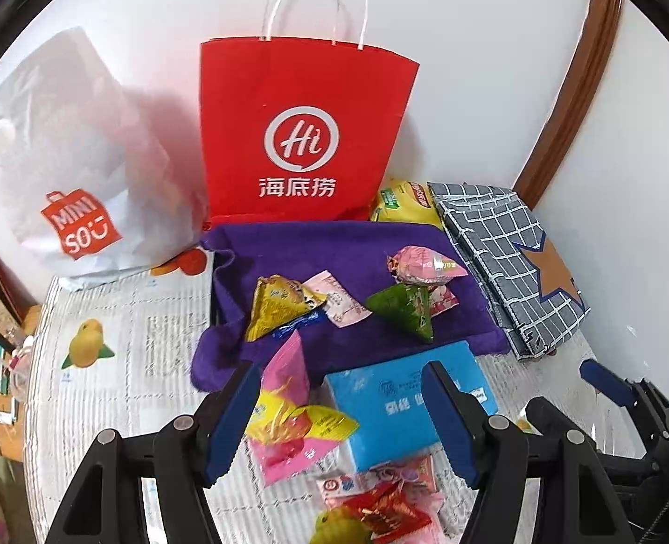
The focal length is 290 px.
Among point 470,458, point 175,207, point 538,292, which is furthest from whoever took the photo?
point 538,292

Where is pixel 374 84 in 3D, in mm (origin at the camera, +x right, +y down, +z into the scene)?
(41, -201, 257)

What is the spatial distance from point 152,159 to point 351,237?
283 mm

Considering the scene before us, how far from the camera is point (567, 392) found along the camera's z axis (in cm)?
29.8

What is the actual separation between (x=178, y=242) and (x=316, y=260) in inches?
7.37

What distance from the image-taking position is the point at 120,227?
248 millimetres

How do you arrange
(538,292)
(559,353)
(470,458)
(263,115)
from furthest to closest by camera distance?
(538,292), (559,353), (263,115), (470,458)

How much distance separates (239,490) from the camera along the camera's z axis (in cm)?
18.7

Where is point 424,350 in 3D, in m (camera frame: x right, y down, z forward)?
(0.087, 0.075, 0.260)

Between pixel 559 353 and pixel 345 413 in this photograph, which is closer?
pixel 345 413

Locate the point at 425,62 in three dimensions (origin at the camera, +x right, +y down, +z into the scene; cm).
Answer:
(13.7, -32.6, 34.0)

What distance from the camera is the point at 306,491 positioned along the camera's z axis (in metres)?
0.197

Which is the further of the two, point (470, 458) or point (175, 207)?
point (175, 207)

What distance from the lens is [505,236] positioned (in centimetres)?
46.8

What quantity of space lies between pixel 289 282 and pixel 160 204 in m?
0.179

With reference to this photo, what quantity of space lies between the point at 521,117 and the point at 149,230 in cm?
68.7

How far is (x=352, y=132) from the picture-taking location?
301 millimetres

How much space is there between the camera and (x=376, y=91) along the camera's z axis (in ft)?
0.866

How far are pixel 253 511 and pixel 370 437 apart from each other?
0.128 meters

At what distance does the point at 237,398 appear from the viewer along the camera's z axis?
8.7 cm

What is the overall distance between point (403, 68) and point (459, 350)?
300 millimetres

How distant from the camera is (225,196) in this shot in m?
0.328

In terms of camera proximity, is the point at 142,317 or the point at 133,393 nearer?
the point at 133,393
